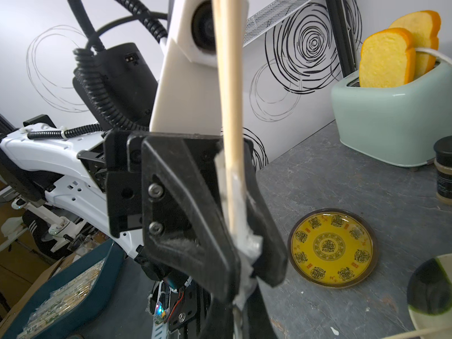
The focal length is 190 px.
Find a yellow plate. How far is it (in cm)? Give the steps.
Pixel: (333, 245)
Opposite edges: (328, 209), (337, 287)
Size in pixels = sqrt((337 - 328)^2 + (287 - 209)^2) = 79 px
Actual size ≈ 14.1 cm
Distance = focal length * actual size / size in pixels = 190 * 14.1 / 79 = 33.9 cm
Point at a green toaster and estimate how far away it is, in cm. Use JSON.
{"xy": [391, 123], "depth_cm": 35.4}
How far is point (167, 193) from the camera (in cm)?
10.5
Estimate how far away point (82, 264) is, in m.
0.694
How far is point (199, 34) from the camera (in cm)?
10.0
